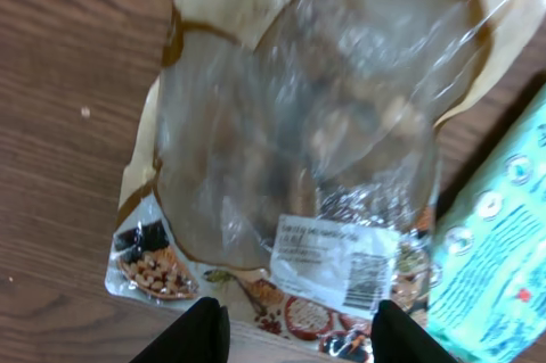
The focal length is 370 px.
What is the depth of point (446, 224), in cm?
15.8
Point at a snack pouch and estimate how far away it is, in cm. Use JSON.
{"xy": [294, 130], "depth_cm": 12.5}
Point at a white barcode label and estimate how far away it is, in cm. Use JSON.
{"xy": [335, 252], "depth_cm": 12.6}
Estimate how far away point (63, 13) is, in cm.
15.5
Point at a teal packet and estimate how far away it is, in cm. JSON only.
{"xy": [532, 232], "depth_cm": 15.6}
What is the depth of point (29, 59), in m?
0.161
